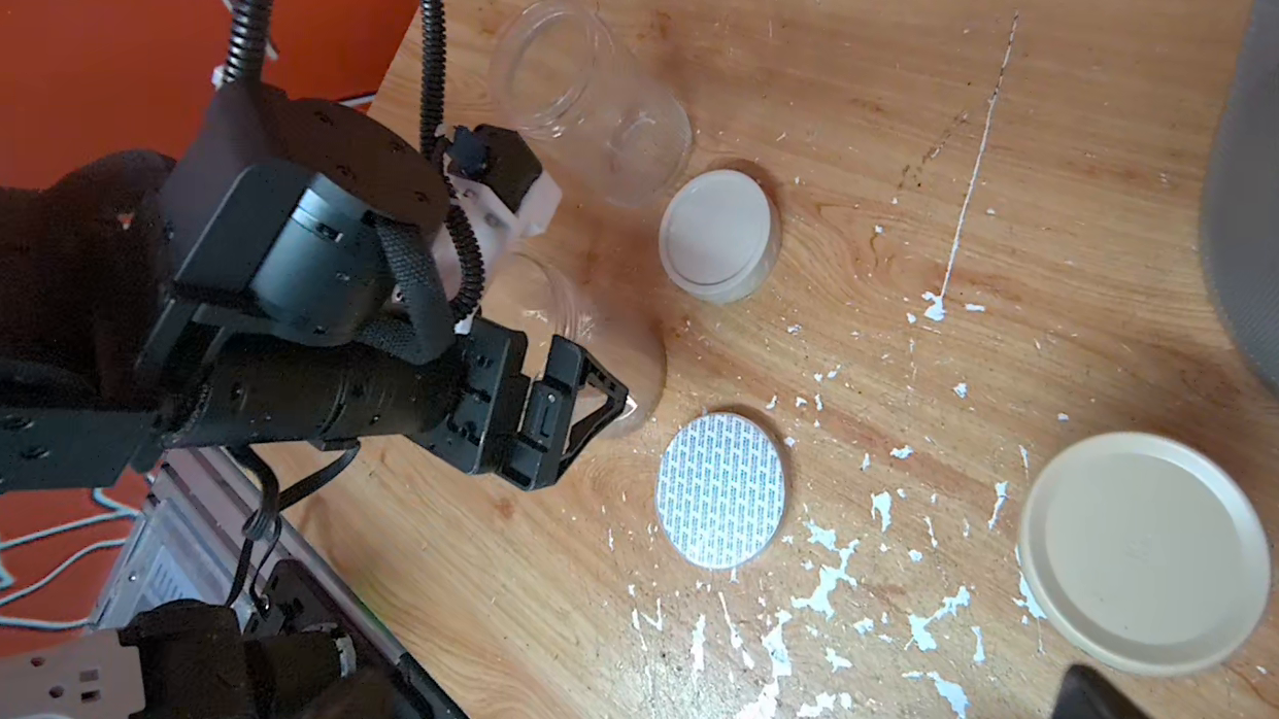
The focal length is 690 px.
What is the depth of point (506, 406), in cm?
31.6
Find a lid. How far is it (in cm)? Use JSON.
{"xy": [1143, 531], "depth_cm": 26.1}
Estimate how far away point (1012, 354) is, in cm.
36.8
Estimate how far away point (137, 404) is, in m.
0.206
